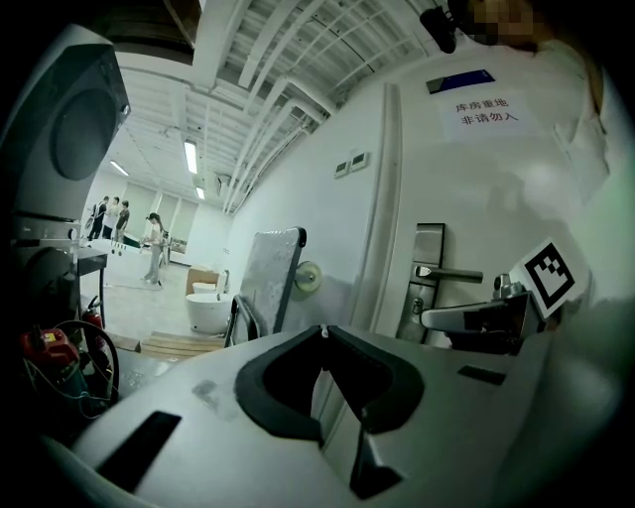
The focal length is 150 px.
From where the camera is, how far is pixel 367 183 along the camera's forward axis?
56.0 cm

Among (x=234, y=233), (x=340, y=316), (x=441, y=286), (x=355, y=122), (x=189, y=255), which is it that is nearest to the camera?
(x=441, y=286)

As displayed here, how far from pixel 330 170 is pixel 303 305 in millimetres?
739

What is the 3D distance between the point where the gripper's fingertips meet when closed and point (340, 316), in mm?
440

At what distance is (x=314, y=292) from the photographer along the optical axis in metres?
0.650

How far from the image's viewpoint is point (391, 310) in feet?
1.152

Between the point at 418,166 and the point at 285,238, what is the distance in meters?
0.519

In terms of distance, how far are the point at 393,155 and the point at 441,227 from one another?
1.094 feet

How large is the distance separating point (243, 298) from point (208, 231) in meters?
5.277

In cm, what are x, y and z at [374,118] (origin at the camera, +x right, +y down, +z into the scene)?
(27.9, -69.9, 59.6)

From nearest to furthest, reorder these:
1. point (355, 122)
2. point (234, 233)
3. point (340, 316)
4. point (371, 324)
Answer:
point (371, 324) < point (340, 316) < point (355, 122) < point (234, 233)

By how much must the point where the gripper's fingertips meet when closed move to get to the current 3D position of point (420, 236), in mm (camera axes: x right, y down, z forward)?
(240, -95, 223)

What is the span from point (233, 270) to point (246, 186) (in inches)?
69.45

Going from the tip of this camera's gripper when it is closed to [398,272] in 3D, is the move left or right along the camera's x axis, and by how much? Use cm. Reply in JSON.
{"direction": "right", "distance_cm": 19.4}

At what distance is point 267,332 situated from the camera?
48.6cm

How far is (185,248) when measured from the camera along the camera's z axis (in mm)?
4216

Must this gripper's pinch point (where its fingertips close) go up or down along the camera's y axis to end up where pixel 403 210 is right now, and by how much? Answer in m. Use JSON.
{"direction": "up", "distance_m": 0.175}

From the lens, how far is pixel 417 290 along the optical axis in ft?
1.009

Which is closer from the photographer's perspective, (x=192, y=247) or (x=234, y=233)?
(x=234, y=233)

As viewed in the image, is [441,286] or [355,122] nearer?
[441,286]

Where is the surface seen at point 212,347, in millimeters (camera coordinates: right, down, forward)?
(-1119, 983, 1211)

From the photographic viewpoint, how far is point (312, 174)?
3.137 feet

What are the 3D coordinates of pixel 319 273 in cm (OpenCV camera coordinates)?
(-0.2, 8.3, 61.6)

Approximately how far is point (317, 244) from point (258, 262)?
32.3 centimetres

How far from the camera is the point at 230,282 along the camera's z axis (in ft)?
8.414

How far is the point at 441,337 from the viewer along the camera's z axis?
0.820ft

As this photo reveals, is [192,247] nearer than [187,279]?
No
